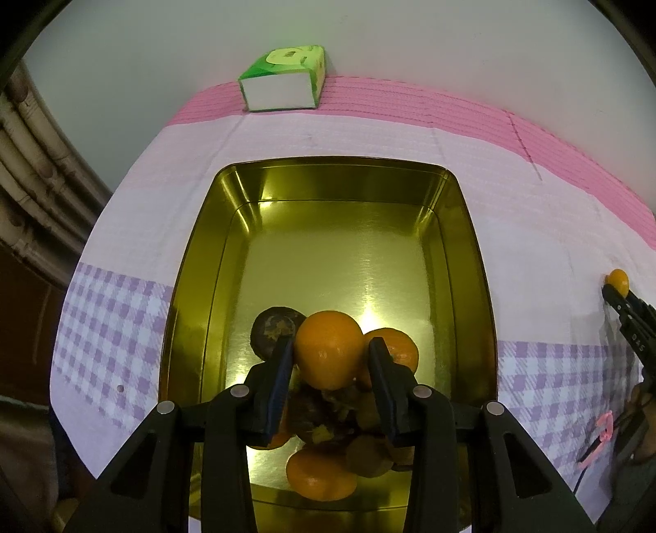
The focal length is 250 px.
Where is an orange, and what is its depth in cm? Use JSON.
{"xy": [329, 343], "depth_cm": 11.1}
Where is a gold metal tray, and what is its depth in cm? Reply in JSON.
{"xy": [374, 241], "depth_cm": 18.6}
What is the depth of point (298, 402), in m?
0.117
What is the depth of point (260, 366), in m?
0.091
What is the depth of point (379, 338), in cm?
11.1
